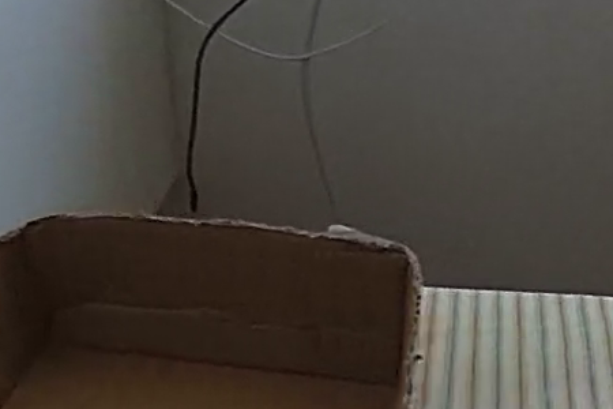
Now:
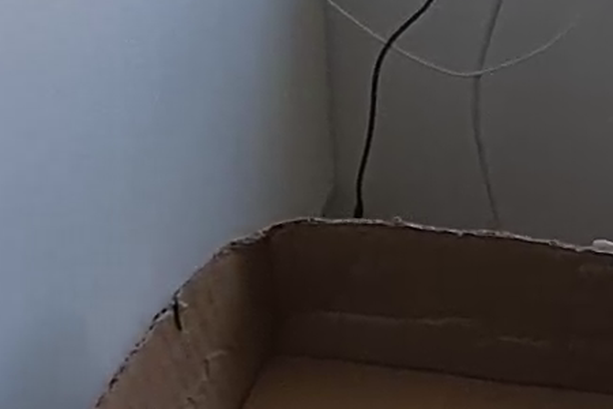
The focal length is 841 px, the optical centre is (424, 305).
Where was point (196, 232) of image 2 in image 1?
out of view
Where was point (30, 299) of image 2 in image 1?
out of view
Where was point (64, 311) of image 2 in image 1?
out of view
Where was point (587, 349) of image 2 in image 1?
[335, 337]
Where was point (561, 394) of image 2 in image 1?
[313, 383]
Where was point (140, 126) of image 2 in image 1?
out of view
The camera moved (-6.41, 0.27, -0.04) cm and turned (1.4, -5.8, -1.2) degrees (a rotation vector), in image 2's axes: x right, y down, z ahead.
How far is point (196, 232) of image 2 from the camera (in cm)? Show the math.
Same point in image 1: out of view, so can't triangulate
Estimated depth ~ 42.9 cm
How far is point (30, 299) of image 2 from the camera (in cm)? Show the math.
Same point in image 1: out of view, so can't triangulate
Estimated depth ~ 27.6 cm
